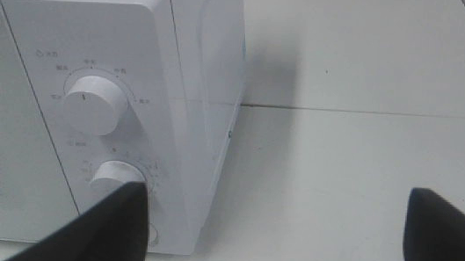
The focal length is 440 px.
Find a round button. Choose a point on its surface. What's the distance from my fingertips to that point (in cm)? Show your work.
Where the fingertips would meet: pixel (282, 215), depth ≈ 12.0 cm
Round button: pixel (94, 105), depth ≈ 27.9 cm
Ahead = object depth − fingertip depth = 27.9 − 12.0 = 15.9 cm
Right of the fingertips ≈ -11.8 cm
Down from the fingertips ≈ -2.9 cm
Total distance = √(ahead² + right² + down²) = √(15.9² + (-11.8)² + (-2.9)²) = 20.0 cm
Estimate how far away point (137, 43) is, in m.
0.270
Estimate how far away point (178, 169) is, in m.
0.329
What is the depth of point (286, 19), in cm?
79.6
